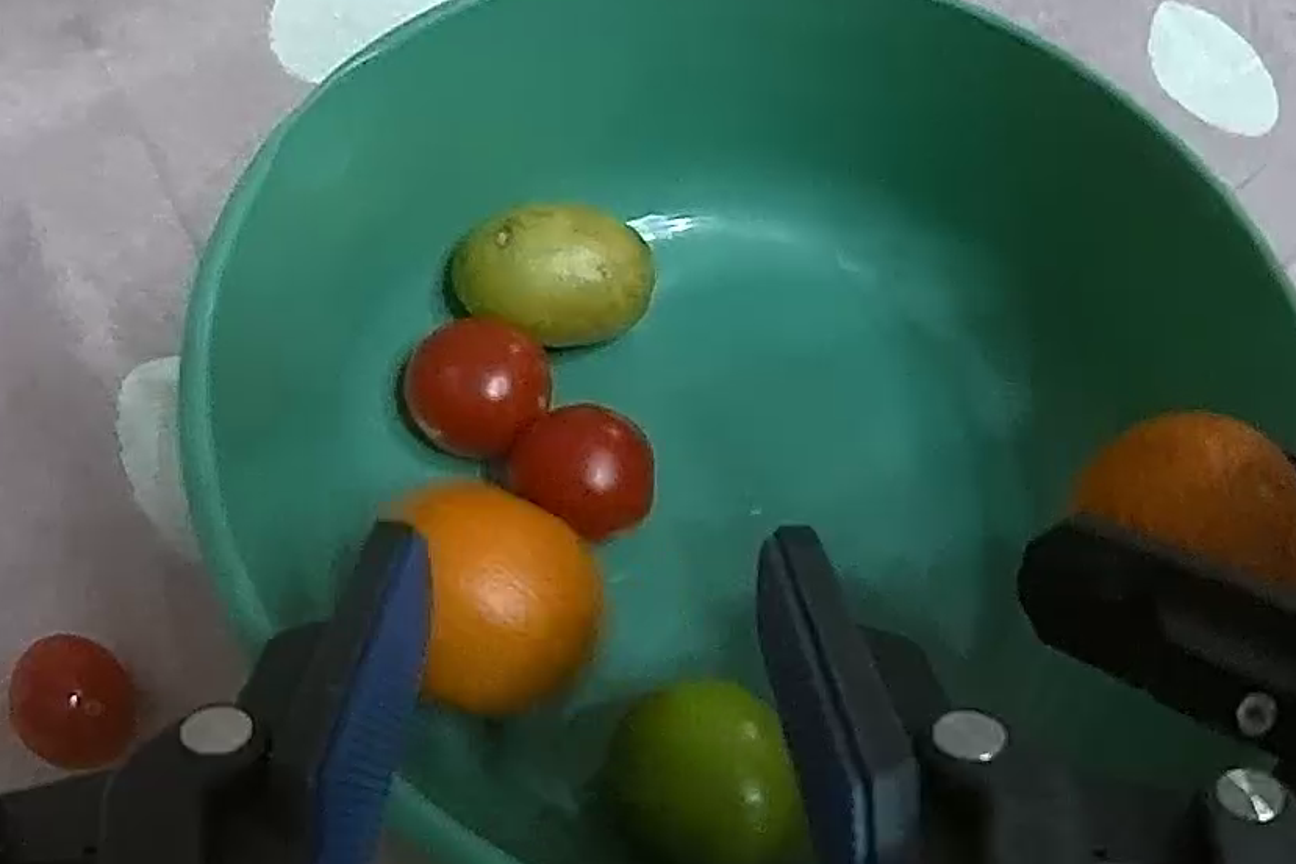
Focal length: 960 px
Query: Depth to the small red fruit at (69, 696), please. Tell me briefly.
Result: Maybe 15.1 centimeters.
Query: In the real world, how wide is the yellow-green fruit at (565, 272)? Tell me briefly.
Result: About 3.1 centimeters across.
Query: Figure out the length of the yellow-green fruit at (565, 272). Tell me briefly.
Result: 4.5 centimeters end to end.
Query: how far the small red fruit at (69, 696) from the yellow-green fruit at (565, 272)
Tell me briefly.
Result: approx 13.9 centimeters
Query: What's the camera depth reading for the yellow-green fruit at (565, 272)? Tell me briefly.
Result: Approximately 21.5 centimeters.
